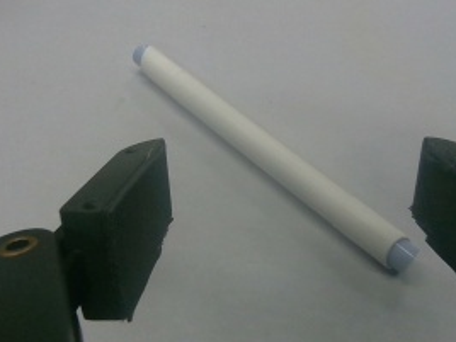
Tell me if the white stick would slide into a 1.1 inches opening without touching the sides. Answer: Yes
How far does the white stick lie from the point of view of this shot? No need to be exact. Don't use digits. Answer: Five inches
